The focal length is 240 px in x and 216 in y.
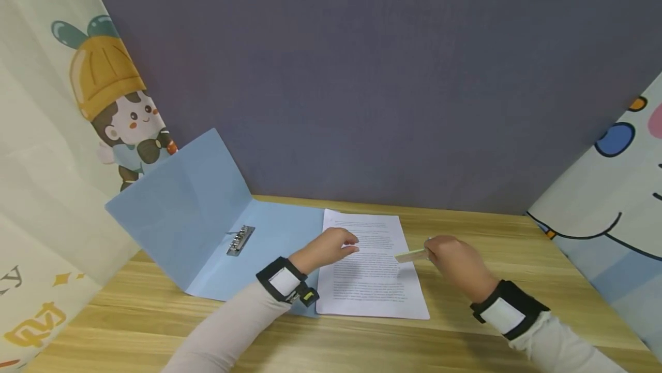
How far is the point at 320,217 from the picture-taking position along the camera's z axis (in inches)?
25.67

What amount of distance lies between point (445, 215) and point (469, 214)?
0.260ft

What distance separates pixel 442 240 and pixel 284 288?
0.261 metres

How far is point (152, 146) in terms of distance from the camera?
1.871 feet

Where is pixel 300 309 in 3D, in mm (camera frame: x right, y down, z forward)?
(-52, 251, 445)

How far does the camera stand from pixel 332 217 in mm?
656

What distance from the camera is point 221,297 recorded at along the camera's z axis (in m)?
0.462

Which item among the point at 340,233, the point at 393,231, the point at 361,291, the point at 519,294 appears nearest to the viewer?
the point at 519,294

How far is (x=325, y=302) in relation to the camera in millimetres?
457

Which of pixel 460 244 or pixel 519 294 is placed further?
pixel 460 244

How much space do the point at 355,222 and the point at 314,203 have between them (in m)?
0.132

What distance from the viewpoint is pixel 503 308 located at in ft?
0.998

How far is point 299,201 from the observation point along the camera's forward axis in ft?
2.272

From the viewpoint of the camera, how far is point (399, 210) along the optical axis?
2.281 ft

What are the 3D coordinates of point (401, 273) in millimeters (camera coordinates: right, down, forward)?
(158, 210, 522)

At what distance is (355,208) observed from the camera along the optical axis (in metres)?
0.689

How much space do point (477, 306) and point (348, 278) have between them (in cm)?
24.3

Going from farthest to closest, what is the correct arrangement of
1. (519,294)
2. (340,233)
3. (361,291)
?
(361,291) > (340,233) > (519,294)

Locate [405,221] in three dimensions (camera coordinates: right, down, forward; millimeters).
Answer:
(210, 106, 658)

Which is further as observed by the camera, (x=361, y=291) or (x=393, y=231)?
(x=393, y=231)

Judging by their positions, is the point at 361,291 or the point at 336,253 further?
the point at 361,291

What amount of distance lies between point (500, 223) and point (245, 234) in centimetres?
68.0

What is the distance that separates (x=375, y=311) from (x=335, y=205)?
318 millimetres
